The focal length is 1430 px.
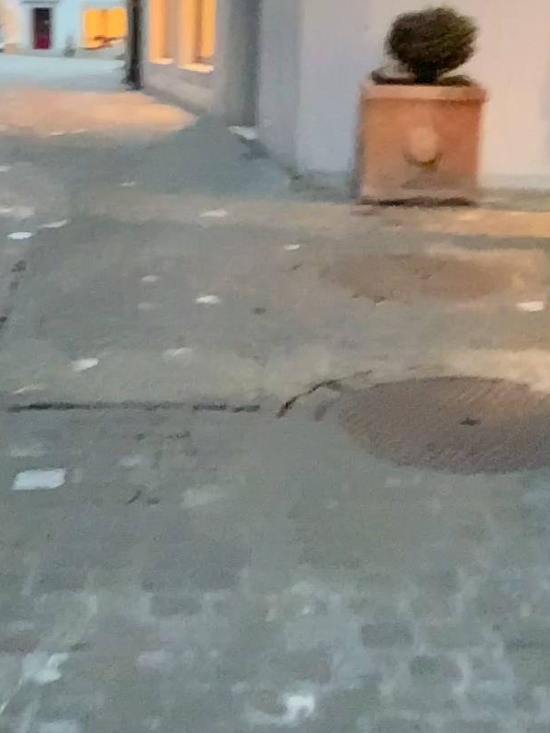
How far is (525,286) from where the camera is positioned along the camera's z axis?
4862 mm

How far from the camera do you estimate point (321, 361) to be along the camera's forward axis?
3.97 metres

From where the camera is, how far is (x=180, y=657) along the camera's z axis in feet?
7.88

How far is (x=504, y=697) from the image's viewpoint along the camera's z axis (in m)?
2.31

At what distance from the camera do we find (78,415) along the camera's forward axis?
11.5 feet

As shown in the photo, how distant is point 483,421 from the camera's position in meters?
3.54

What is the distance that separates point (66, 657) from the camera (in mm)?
2394

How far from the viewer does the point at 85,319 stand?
4299 millimetres
